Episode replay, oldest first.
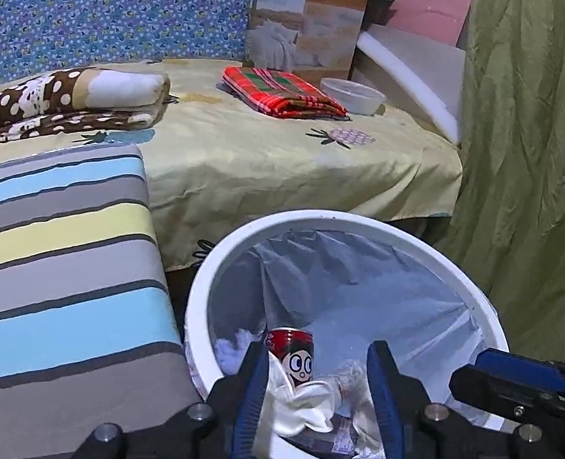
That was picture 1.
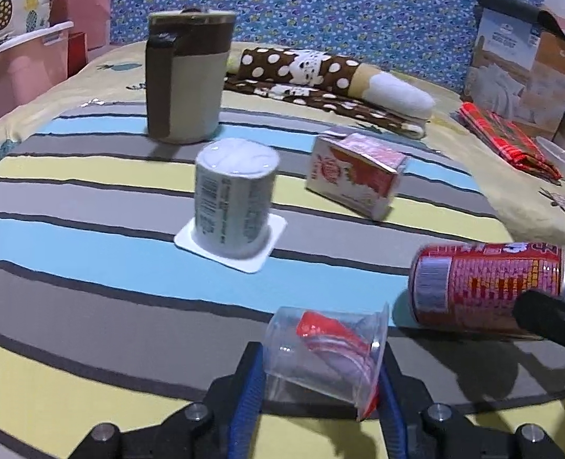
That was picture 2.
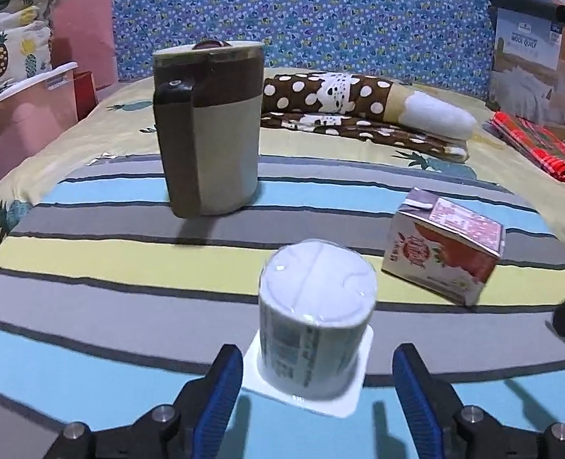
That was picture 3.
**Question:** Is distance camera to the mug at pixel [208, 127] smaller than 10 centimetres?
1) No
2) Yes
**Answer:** 1) No

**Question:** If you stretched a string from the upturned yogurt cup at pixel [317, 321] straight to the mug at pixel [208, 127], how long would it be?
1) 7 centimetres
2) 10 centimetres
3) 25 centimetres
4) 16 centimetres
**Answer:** 4) 16 centimetres

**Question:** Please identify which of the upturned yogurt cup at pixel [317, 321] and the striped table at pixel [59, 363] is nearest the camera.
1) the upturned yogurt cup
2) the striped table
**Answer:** 1) the upturned yogurt cup

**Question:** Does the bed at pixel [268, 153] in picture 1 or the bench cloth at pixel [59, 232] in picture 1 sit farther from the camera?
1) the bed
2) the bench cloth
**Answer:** 1) the bed

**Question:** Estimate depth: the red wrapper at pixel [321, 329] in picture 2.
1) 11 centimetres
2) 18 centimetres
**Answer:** 1) 11 centimetres

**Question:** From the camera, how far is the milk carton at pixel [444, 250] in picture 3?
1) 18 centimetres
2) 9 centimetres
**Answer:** 1) 18 centimetres

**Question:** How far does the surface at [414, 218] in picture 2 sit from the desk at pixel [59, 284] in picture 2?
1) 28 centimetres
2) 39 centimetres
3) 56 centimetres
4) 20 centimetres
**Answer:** 1) 28 centimetres

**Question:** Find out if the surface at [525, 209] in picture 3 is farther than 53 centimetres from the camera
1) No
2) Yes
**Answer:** 1) No

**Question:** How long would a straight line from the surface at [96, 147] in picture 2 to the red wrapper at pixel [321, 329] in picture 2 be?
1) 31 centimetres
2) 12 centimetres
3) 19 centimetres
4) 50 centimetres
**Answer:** 1) 31 centimetres

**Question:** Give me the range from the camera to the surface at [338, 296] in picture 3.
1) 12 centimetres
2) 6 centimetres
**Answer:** 1) 12 centimetres

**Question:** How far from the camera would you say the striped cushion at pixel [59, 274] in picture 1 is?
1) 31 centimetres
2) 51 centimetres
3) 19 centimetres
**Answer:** 3) 19 centimetres

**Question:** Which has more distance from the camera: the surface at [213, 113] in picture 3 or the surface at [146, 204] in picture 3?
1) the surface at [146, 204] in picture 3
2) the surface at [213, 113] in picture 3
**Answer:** 1) the surface at [146, 204] in picture 3

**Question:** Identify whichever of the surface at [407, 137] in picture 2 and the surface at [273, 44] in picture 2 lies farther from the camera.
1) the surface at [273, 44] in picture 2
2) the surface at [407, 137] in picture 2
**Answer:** 1) the surface at [273, 44] in picture 2

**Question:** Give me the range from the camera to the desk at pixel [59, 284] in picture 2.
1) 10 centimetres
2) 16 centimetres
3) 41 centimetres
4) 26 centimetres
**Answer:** 2) 16 centimetres

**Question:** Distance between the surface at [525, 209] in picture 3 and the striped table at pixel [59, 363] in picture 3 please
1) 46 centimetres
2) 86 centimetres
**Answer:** 1) 46 centimetres

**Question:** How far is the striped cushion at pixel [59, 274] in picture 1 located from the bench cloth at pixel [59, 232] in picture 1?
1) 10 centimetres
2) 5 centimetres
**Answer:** 2) 5 centimetres

